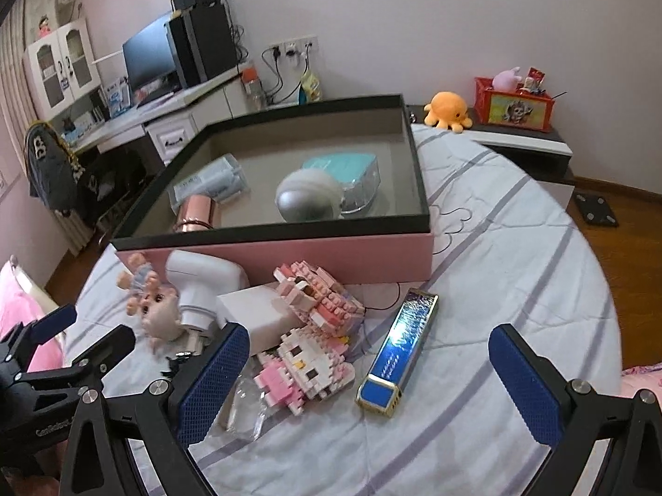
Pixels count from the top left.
<question>What's the length of the vector from the striped bedsheet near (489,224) to the rose-gold cylinder near (196,213)? Measure in inches.</question>
<answer>9.9 inches</answer>
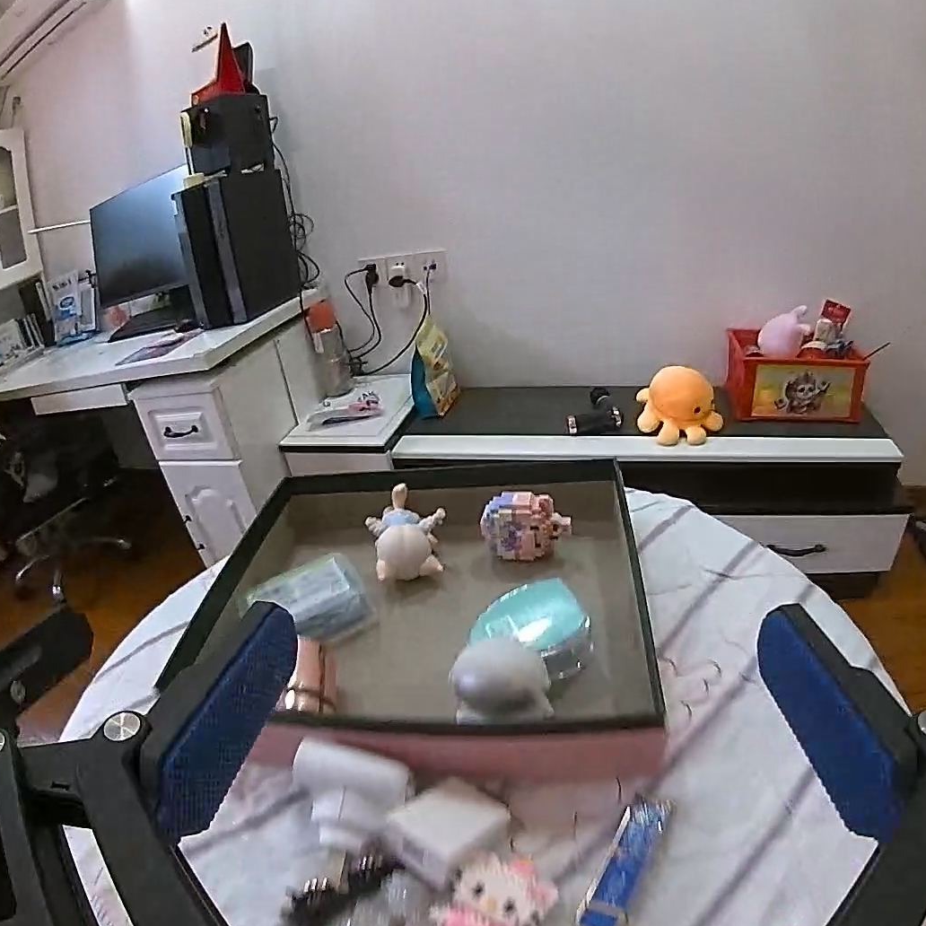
<question>What's the length of the vector from the blue tube near (624,866) to the white charger near (445,825)? Measure in inches.</question>
<answer>3.3 inches</answer>
